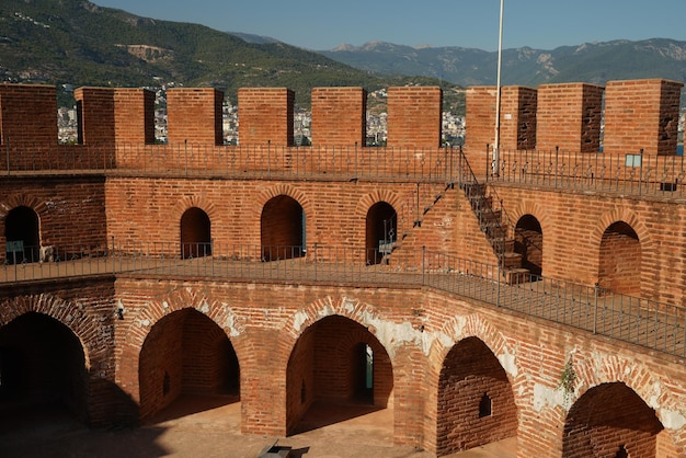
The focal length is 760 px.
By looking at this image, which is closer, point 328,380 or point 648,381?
point 648,381

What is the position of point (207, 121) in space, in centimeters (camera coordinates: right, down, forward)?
(-320, -255, 1797)

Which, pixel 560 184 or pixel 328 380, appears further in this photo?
pixel 328 380

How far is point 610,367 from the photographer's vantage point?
37.2 ft

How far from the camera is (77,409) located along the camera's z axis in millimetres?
17344

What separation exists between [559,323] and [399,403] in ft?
15.1

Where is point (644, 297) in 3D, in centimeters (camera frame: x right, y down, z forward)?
(522, 118, 1316)

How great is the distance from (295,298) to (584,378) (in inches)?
245

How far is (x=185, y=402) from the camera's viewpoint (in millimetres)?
18609

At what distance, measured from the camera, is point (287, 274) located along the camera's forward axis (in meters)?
16.2

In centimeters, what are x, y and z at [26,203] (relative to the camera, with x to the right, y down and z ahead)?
(-713, -58, 1716)

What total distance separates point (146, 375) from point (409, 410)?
5.97 m

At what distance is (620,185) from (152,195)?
1038cm

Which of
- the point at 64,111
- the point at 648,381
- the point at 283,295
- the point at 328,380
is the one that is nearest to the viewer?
the point at 648,381

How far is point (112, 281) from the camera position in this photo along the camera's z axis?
16375 millimetres

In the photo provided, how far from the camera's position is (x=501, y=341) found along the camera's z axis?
13.3 m

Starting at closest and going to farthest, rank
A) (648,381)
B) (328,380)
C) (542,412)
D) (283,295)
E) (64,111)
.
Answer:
(648,381)
(542,412)
(283,295)
(328,380)
(64,111)

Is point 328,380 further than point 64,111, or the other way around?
point 64,111

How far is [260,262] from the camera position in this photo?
17.6m

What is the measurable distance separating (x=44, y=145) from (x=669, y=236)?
1367 centimetres

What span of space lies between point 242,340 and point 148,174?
4.72 m

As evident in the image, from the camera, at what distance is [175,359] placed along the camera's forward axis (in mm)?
18734

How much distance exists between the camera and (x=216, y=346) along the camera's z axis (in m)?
19.0
